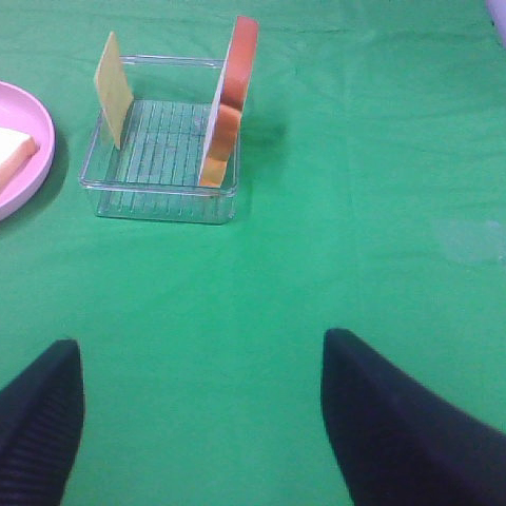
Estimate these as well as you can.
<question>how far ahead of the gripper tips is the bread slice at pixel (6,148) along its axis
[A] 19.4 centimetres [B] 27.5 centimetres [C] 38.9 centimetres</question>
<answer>C</answer>
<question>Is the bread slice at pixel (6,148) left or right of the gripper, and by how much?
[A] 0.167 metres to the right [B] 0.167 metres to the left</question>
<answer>B</answer>
